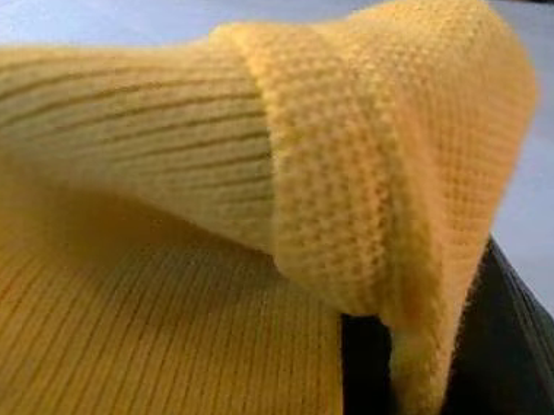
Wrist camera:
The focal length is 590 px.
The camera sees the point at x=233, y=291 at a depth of 0.07m.
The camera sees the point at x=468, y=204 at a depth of 0.06m.
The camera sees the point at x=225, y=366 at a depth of 0.07m.
